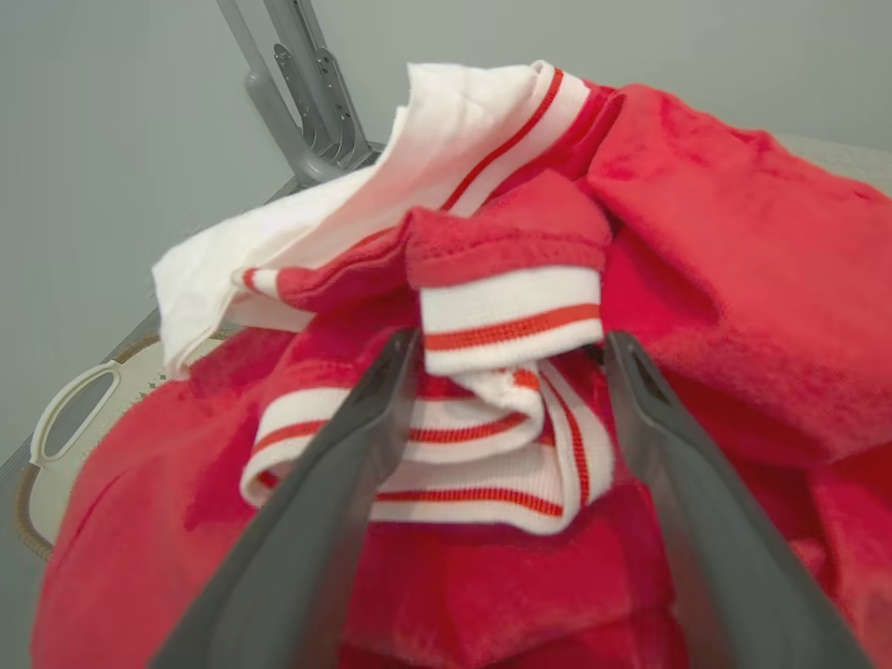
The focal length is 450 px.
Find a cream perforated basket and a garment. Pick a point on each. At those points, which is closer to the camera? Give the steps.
Cream perforated basket: at (133, 370), depth ≈ 50.7 cm
Garment: at (872, 393), depth ≈ 7.7 cm
Compare the depths: 7.7 < 50.7
Closer to the camera: garment
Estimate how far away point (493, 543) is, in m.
0.105
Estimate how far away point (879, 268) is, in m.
0.094
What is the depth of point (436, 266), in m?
0.085
